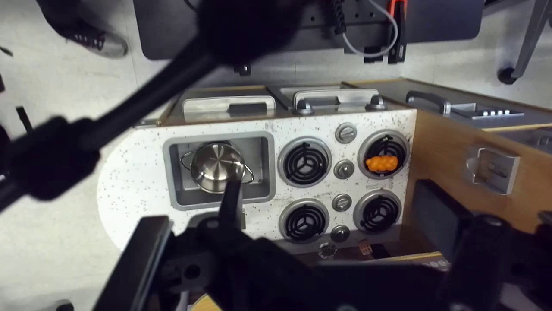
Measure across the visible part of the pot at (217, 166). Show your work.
Actual size ≈ 13.2 cm
Opposite edges: (193, 179), (242, 156)
Size in the image = sqrt((242 - 193)^2 + (179 - 156)^2) = 54 px
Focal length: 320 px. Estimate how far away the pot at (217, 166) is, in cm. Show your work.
Depth = focal length * actual size / size in the image = 320 * 13.2 / 54 = 78.2 cm
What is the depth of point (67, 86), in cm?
115.5
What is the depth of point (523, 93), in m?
1.467
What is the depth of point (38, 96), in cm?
115.1
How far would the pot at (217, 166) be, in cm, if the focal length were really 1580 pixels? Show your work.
Depth = focal length * actual size / size in the image = 1580 * 13.2 / 54 = 386.2 cm
